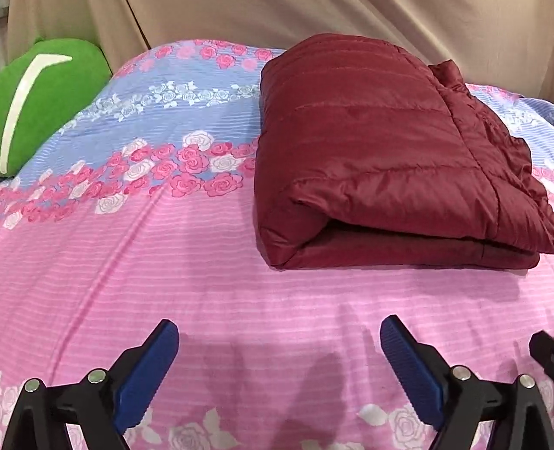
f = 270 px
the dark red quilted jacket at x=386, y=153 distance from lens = 137 millimetres
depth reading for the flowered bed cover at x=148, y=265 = 171 millimetres
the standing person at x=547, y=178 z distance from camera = Can't see any standing person
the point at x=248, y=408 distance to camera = 104 millimetres
